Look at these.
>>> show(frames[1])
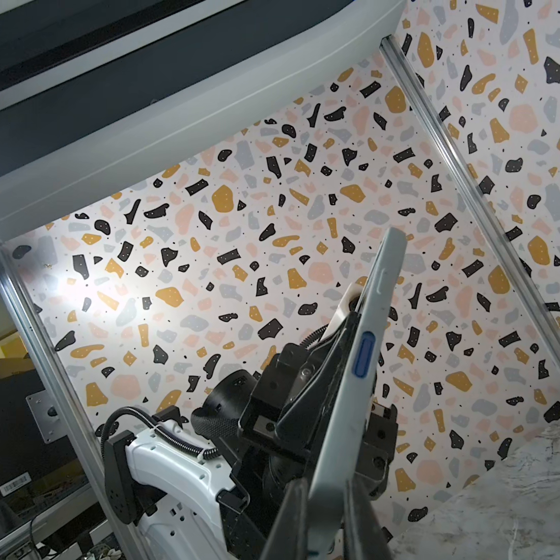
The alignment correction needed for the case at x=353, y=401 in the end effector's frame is 8 millimeters right and 11 millimeters up.
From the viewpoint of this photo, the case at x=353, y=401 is 112 millimeters away.
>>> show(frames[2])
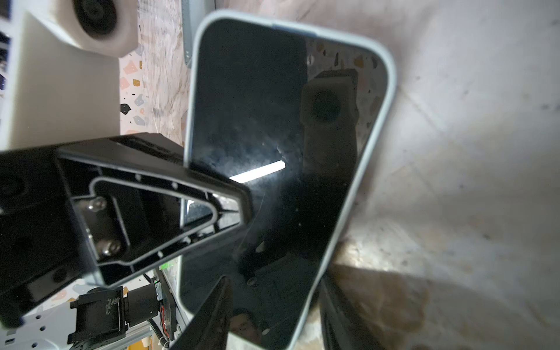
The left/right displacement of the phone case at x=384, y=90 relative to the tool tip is 35 millimeters right.
